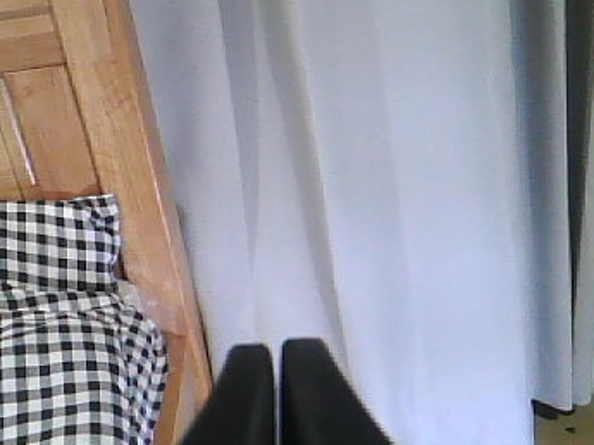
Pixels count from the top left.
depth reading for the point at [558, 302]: 122.7 centimetres
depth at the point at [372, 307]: 103.0 centimetres
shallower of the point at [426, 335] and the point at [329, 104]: The point at [329, 104]
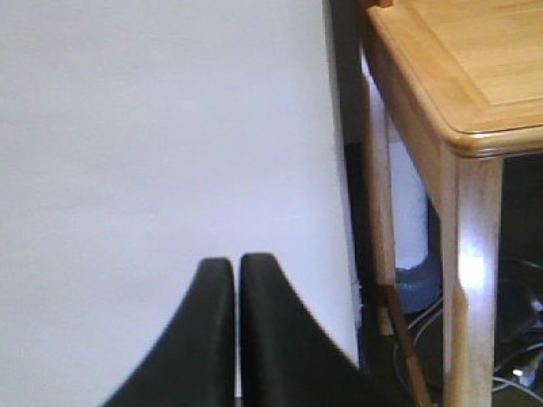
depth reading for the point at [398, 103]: 69.2 centimetres
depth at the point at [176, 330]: 9.2 centimetres
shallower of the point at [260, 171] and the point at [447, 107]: The point at [447, 107]
